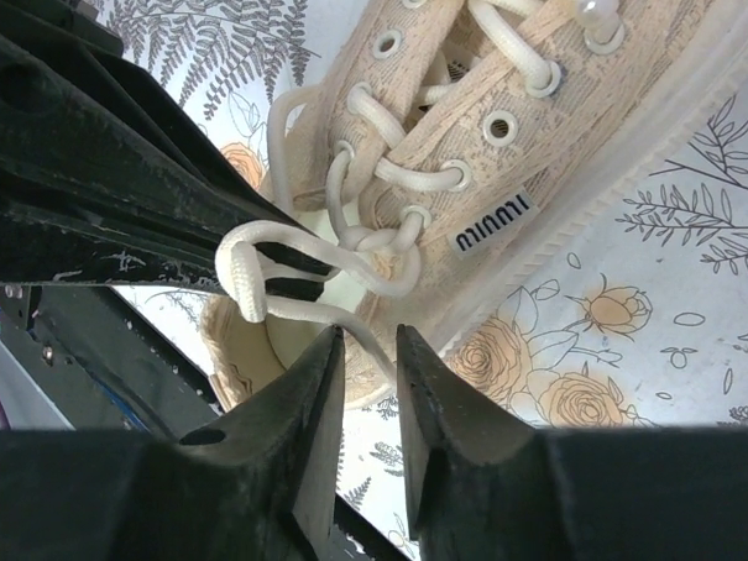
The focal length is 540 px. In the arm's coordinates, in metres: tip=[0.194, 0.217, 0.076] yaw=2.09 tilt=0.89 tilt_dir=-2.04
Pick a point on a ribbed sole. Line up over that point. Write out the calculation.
Ribbed sole: pixel (670, 113)
Going straight down, the gripper lands at: (375, 333)
Gap right in the picture ~ 0.066 m
Gap up in the picture ~ 0.059 m
Picture right, in the arm's axes = (cos(yaw), sin(yaw)) = (cos(2.09), sin(2.09)) = (-0.496, 0.868)
Picture up, in the arm's axes = (-sin(yaw), cos(yaw)) = (-0.868, -0.496)
Move = gap right * picture right + gap up * picture up = 0.066 * (-0.496, 0.868) + 0.059 * (-0.868, -0.496) = (-0.084, 0.028) m
Goal = tip + move = (0.194, 0.217) + (-0.084, 0.028) = (0.110, 0.245) m
Distance to move = sqrt((-0.084)**2 + 0.028**2) = 0.089 m
Already lined up (within 0.02 m)? 0.089 >= 0.02, so no
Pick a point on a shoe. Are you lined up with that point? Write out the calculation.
Shoe: pixel (522, 82)
Going straight down, the gripper lands at: (375, 333)
Gap right in the picture ~ 0.035 m
Gap up in the picture ~ 0.066 m
Picture right, in the arm's axes = (cos(yaw), sin(yaw)) = (cos(2.09), sin(2.09)) = (-0.496, 0.868)
Picture up, in the arm's axes = (-sin(yaw), cos(yaw)) = (-0.868, -0.496)
Move = gap right * picture right + gap up * picture up = 0.035 * (-0.496, 0.868) + 0.066 * (-0.868, -0.496) = (-0.075, -0.002) m
Goal = tip + move = (0.194, 0.217) + (-0.075, -0.002) = (0.119, 0.215) m
Distance to move = sqrt((-0.075)**2 + (-0.002)**2) = 0.075 m
Lined up (within 0.02 m)? 0.075 >= 0.02, so no
